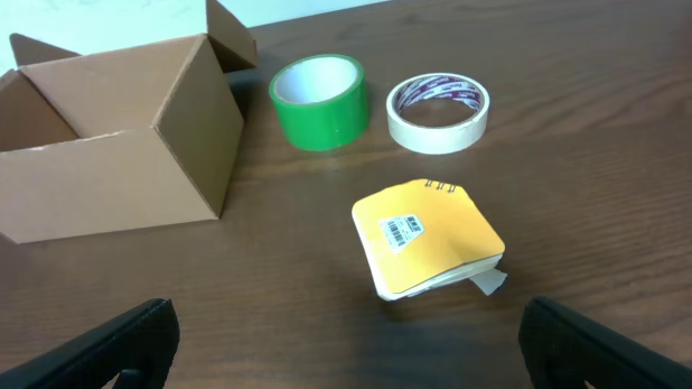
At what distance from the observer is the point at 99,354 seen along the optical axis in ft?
0.23

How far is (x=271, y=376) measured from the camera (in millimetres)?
213

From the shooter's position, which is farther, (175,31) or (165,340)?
(175,31)

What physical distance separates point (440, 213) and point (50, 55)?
16.51 inches

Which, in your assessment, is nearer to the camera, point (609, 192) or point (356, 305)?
point (356, 305)

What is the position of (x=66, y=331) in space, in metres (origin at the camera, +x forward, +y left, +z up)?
(0.255, 0.198, -0.097)

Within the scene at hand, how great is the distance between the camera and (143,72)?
0.33 meters

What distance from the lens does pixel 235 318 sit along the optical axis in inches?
9.50

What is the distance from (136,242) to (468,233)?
0.26 m

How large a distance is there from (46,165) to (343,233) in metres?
0.21

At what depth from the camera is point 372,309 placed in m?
0.23

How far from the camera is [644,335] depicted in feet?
0.64

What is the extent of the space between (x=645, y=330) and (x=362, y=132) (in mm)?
249

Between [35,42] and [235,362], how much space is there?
38.4 cm

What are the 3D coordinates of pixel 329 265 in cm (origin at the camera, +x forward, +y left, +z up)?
(25.7, 1.1, -5.0)

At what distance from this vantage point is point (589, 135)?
0.30 metres

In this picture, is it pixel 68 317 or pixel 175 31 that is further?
pixel 175 31

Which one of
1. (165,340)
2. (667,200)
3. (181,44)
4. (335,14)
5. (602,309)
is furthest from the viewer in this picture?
(335,14)

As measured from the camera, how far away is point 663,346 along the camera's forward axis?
0.626 ft

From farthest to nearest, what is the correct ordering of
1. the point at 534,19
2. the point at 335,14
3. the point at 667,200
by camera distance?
the point at 335,14 > the point at 534,19 > the point at 667,200

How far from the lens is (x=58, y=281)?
0.937 feet

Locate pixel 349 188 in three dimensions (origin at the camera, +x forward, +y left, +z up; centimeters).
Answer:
(30.2, -0.3, 0.5)

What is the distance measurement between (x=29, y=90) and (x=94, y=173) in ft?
0.59
